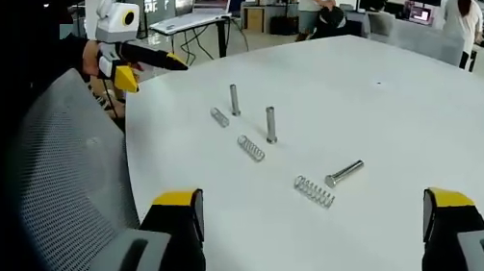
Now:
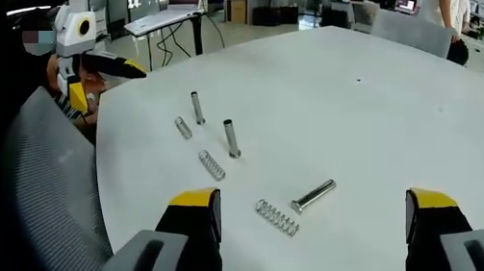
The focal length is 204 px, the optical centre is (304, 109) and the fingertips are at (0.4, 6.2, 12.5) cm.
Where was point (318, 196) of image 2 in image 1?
[349, 171]
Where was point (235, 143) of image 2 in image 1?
[273, 129]
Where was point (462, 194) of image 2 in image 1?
[476, 190]
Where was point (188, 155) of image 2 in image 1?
[226, 140]
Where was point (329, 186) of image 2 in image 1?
[358, 165]
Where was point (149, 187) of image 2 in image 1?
[187, 170]
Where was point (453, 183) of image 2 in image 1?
[467, 175]
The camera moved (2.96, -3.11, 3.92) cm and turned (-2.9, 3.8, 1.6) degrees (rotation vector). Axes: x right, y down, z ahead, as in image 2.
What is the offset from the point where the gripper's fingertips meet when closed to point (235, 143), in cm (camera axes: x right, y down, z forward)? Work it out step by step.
In image 1: (273, 129)
Lens distortion: too large to triangulate
Depth ≈ 26.5 cm
Right of the camera ≈ -9.4 cm
Down from the camera ≈ 4.6 cm
From the fingertips = (right, down, depth) - fingertips = (-9.4, 4.6, 26.5) - (0.4, 6.2, 12.5) = (-9.8, -1.6, 14.0) cm
Between the fingers? no
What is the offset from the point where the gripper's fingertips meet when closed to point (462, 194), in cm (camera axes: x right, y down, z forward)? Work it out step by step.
In image 1: (476, 190)
Lens distortion: too large to triangulate
Depth ≈ 21.9 cm
Right of the camera ≈ 24.1 cm
Down from the camera ≈ 12.9 cm
From the fingertips = (right, down, depth) - fingertips = (24.1, 12.9, 21.9) - (0.4, 6.2, 12.5) = (23.7, 6.7, 9.4) cm
Between the fingers? no
